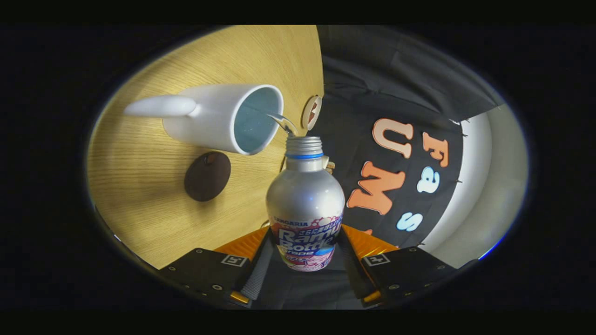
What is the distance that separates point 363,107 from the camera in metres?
0.785

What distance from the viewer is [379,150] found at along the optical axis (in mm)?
768

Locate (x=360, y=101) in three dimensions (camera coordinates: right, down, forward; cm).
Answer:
(36.0, -49.0, 79.2)

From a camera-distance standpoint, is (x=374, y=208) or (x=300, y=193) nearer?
(x=300, y=193)

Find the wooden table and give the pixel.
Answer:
(149, 186)

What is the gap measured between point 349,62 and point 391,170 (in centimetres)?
80.5

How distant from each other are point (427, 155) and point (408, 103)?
42.3 cm

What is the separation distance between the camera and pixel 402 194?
758mm

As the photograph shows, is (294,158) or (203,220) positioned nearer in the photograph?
(294,158)

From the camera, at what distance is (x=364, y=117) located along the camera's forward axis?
78.0 cm

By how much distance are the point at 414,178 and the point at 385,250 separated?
0.923 m

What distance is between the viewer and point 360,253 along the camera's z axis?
0.273 ft

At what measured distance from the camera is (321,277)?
72.7 centimetres

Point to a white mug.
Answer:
[223,116]

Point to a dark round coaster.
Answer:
(207, 176)

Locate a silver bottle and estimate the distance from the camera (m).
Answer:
[305, 200], 0.102 m

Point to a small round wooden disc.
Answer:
[311,111]

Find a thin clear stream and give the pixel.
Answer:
(279, 120)

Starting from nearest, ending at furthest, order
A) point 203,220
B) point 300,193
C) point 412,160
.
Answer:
point 300,193, point 203,220, point 412,160

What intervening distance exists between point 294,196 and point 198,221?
23.2cm

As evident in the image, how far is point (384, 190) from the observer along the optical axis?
30.58 inches

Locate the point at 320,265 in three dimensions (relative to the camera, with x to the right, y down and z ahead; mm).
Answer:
(20, 123, 133)

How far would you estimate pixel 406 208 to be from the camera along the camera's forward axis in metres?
0.759
